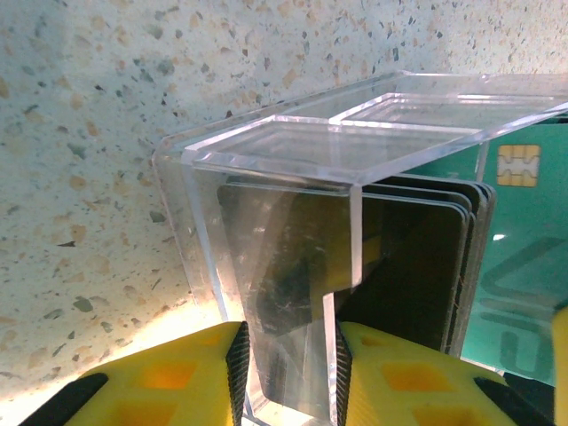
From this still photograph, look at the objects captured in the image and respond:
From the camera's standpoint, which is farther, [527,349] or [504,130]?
[527,349]

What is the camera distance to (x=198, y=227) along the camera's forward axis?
92 mm

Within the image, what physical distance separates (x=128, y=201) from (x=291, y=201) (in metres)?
0.04

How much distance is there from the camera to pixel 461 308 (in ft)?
0.25

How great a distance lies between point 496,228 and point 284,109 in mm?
70

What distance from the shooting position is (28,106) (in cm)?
6.3

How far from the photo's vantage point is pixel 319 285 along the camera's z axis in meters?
0.08

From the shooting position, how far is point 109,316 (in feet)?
0.28

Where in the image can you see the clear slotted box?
[293,142]

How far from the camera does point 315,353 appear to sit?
0.324 feet

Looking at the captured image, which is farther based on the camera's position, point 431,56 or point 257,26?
point 431,56

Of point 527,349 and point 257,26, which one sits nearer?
point 257,26

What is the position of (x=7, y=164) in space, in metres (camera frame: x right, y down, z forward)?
(-0.051, -0.009, 0.064)

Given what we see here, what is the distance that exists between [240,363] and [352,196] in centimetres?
4.8

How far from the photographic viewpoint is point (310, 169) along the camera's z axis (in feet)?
0.24

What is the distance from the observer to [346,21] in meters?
0.10

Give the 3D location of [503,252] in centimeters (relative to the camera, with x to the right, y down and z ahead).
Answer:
(6.5, 1.2, 10.1)

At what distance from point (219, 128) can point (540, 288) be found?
0.340ft
